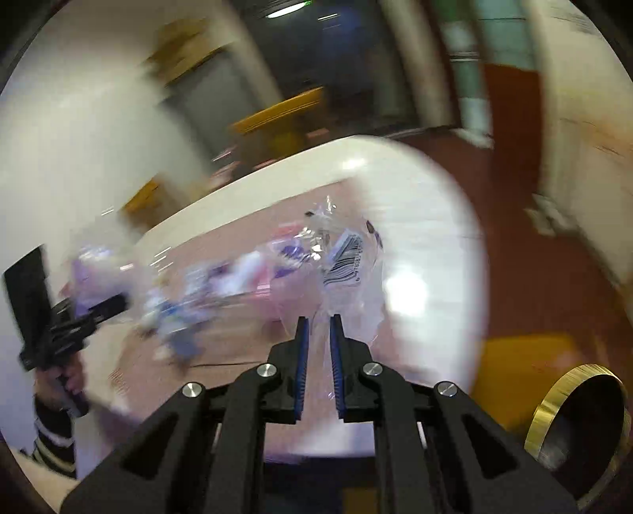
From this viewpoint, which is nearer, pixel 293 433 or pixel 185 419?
pixel 185 419

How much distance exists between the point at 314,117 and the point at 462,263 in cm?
86.7

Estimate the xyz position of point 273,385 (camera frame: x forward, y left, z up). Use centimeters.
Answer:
(7.2, 1.5, -4.1)

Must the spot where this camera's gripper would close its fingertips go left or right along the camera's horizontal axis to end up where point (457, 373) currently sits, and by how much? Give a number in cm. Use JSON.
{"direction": "right", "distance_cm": 13.7}

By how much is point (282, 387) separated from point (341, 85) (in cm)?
298.2

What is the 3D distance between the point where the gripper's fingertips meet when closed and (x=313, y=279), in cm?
4.5

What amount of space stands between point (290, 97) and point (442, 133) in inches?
70.27

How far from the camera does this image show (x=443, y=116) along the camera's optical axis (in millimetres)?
2224

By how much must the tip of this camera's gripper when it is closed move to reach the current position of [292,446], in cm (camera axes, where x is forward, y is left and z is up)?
(7.8, 3.1, -16.8)

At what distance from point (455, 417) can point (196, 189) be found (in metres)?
1.400

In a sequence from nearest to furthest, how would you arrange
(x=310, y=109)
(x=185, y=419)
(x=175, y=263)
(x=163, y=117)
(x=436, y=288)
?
(x=185, y=419)
(x=436, y=288)
(x=175, y=263)
(x=310, y=109)
(x=163, y=117)

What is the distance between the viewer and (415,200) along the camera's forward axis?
1.319 ft

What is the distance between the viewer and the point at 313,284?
0.545ft

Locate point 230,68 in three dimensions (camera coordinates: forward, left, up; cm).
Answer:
(132.1, 68.7, 147.4)

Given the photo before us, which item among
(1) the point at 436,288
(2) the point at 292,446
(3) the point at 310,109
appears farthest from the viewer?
(3) the point at 310,109

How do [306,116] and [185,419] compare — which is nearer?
[185,419]

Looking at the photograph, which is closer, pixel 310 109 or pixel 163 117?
pixel 310 109

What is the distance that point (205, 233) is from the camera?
64.4 cm

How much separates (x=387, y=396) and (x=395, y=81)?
3.099 m

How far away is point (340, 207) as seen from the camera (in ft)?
1.536

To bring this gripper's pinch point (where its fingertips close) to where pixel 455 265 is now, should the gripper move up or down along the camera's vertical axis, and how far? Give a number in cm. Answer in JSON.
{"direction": "up", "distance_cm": 3.1}

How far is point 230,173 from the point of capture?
165.4cm

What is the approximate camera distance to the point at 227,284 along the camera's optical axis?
385 mm

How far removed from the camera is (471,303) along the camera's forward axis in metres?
0.241

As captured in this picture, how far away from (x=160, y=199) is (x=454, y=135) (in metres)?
2.846

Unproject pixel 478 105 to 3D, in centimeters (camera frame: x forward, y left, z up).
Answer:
(250.5, -239.3, 234.9)

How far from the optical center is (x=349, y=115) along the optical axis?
2.510 m
